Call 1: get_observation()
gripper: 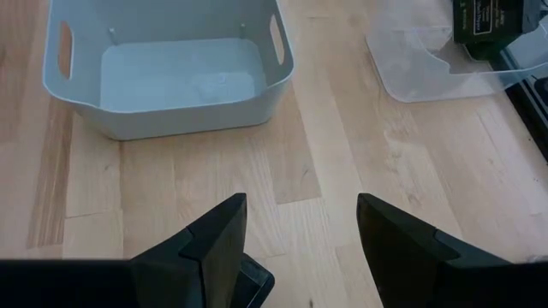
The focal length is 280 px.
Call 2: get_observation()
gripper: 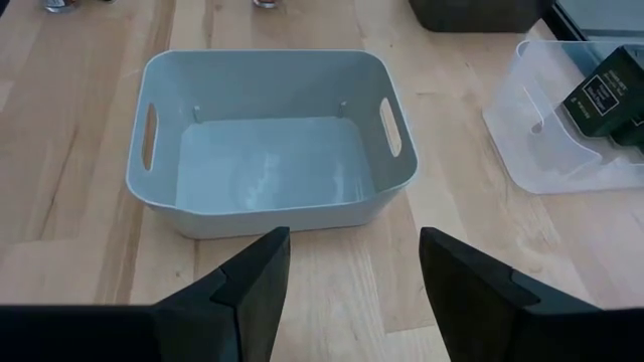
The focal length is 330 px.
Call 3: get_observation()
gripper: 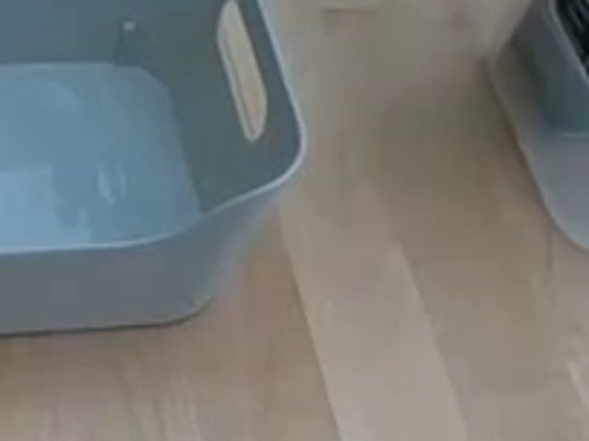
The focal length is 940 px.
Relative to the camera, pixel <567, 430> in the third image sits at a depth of 14 in.
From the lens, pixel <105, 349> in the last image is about 12 in away.
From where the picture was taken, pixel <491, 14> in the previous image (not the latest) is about 17 in away.
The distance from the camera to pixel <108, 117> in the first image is 9 in.
